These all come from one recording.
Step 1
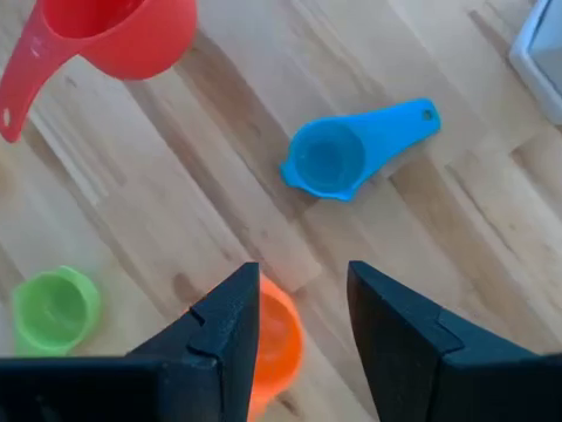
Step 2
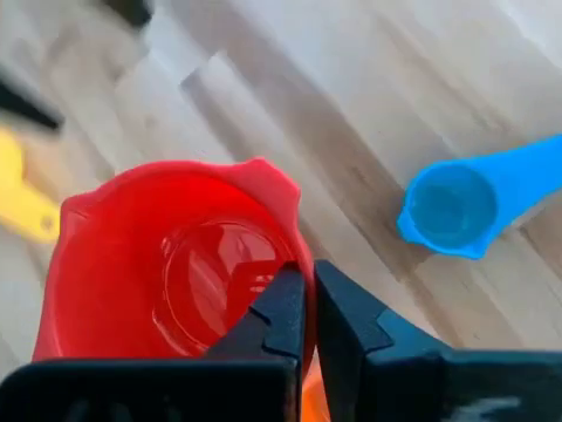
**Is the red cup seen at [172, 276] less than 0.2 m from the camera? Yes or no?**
yes

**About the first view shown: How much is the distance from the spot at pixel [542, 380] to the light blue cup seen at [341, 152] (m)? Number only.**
0.283

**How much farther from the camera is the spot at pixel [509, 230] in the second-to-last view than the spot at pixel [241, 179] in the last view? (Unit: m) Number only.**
0.216

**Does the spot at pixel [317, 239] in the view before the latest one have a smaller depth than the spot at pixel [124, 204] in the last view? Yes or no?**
no

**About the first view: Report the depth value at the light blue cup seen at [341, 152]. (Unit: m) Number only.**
0.316

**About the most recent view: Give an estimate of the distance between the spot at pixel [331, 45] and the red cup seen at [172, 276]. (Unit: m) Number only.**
0.234

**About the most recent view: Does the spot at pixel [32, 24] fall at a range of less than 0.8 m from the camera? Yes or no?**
yes

